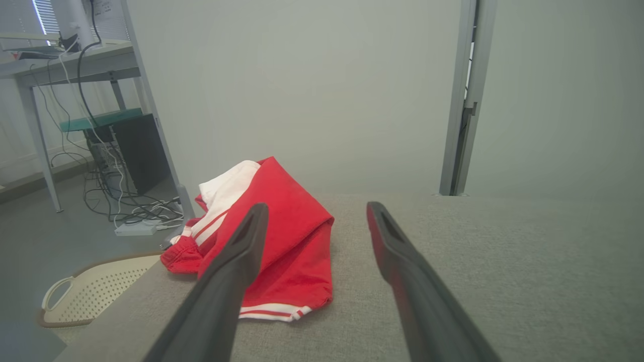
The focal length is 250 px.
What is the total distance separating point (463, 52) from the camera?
1.946 ft

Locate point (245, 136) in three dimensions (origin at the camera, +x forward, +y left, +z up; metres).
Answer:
(0.811, 0.245, 0.127)

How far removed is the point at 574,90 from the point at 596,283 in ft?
1.828

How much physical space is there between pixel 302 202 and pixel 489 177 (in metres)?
0.629

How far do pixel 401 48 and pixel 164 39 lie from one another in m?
0.693

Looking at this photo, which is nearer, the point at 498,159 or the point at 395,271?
the point at 395,271

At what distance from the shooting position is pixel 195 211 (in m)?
0.988

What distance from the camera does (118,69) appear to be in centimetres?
84.9

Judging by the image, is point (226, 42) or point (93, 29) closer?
point (226, 42)

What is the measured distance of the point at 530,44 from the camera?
55.3 cm

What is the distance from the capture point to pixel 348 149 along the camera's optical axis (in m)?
0.748

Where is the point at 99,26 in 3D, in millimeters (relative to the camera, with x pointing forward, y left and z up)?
(914, 852, 574)

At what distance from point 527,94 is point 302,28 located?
585 millimetres

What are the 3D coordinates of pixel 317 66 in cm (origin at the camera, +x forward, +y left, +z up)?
(67.7, 1.0, 29.6)

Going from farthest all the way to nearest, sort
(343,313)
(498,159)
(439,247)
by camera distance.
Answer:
(498,159) → (439,247) → (343,313)

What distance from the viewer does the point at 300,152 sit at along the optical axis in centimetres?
78.8

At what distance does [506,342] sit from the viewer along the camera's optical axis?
19.7 centimetres

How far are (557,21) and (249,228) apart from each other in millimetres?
790

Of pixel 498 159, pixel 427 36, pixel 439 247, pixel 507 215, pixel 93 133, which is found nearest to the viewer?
pixel 439 247

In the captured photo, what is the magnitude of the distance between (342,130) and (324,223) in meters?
0.478

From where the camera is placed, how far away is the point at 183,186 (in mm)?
958

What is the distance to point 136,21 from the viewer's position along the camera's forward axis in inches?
29.09
